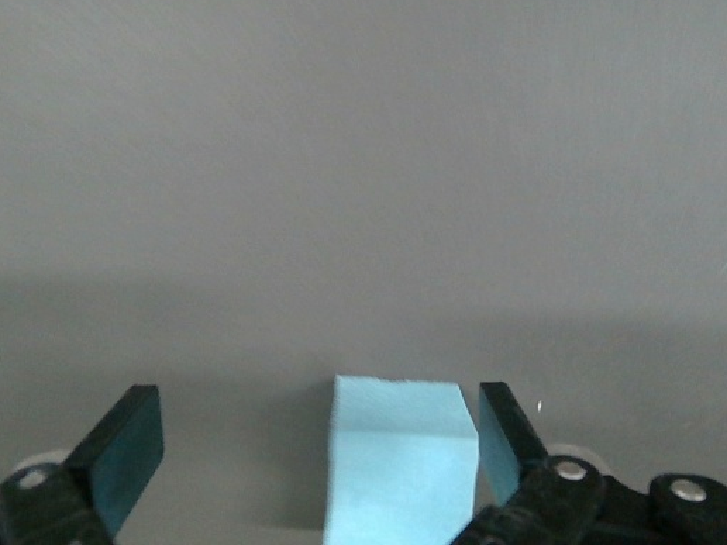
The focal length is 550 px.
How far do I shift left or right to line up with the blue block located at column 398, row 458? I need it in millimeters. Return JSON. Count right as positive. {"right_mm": 27}
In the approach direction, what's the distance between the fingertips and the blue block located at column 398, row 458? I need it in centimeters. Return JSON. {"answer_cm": 5.7}
